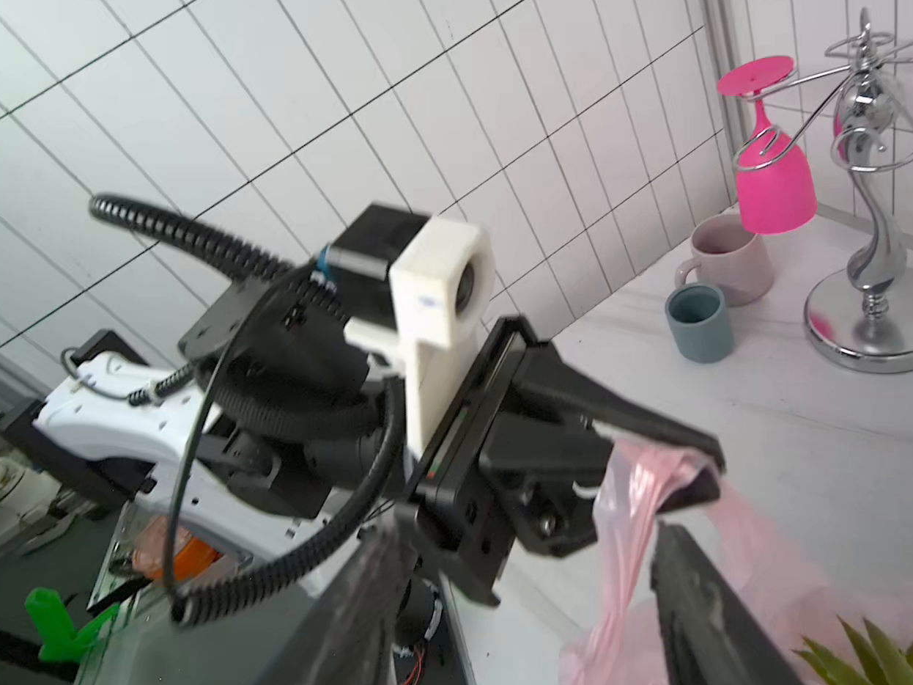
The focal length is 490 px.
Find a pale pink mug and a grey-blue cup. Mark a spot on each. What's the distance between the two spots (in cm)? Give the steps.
Pale pink mug: pixel (730, 258), depth ~ 64.7 cm
Grey-blue cup: pixel (696, 306), depth ~ 65.1 cm
Difference across the image ~ 7.3 cm
Depth difference = 65.1 - 64.7 = 0.4 cm
Total distance = sqrt(difference across the image**2 + depth difference**2) = sqrt(7.3**2 + 0.4**2) = 7.3 cm
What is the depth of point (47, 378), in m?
0.566
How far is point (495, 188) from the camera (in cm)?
71.4
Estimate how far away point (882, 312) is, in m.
0.561
